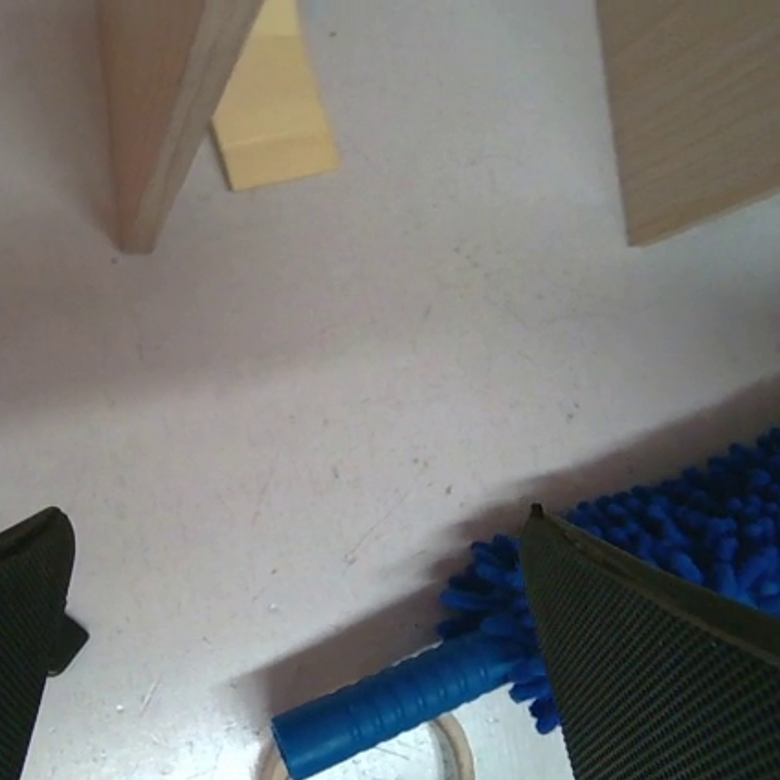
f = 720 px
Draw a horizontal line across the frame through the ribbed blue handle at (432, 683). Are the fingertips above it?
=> Yes.
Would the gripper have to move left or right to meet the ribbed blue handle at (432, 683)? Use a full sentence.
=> To center on the ribbed blue handle at (432, 683), the arm must translate right.
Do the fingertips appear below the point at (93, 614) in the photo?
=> No.
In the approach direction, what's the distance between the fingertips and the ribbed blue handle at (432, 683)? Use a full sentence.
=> For the fingertips to be even with the ribbed blue handle at (432, 683), the arm must advance 2.1 cm.
